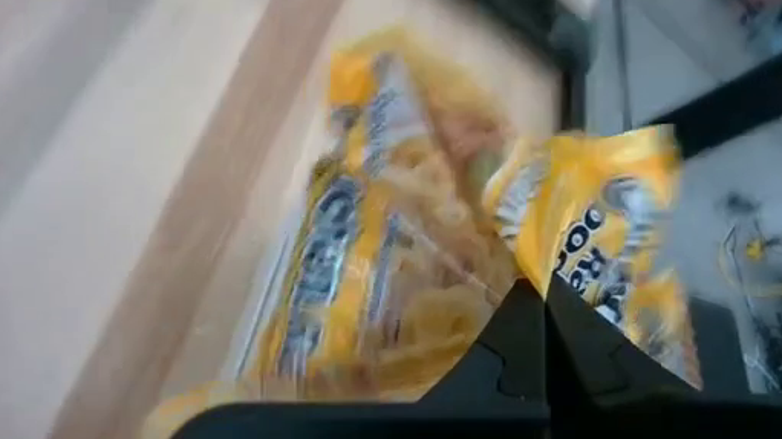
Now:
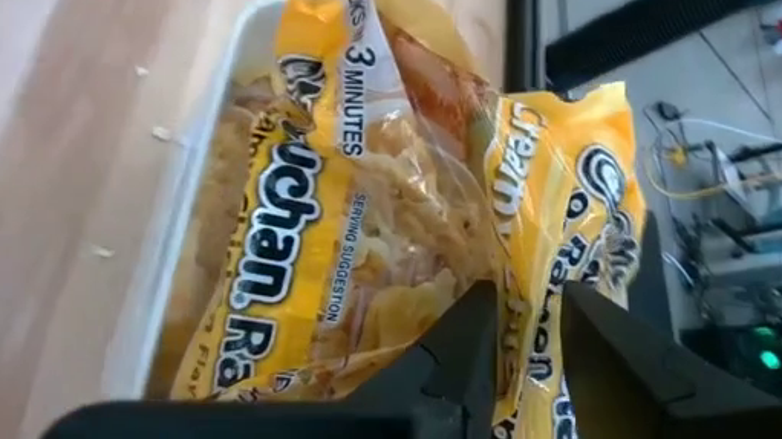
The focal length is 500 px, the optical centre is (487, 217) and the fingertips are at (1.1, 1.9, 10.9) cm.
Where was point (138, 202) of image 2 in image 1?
[238, 288]
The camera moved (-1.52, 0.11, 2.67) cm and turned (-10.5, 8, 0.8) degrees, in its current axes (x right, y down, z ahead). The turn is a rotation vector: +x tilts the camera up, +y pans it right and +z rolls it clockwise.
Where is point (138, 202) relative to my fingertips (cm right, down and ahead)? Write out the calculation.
Match in image 1: (238, 288)
Lens distortion: small
Without the rotation = (238, 288) rotated by (10.5, -8, -0.8) degrees = (147, 202)
Shift in x = 147 - 138 = 9 px, too small to triangulate
Estimated depth ≈ 17.1 cm
Right of the camera ≈ -12.1 cm
Down from the camera ≈ -0.5 cm
From the fingertips = (right, down, depth) - fingertips = (-12.1, -0.5, 17.1) - (1.1, 1.9, 10.9) = (-13.2, -2.4, 6.2) cm
Between the fingers? no
